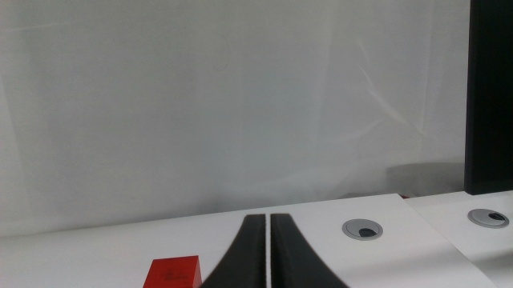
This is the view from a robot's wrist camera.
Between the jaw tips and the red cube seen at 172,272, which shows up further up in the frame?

the jaw tips

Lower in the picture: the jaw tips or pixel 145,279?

pixel 145,279

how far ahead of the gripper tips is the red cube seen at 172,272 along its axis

~21.1 centimetres

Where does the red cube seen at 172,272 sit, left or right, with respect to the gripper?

left

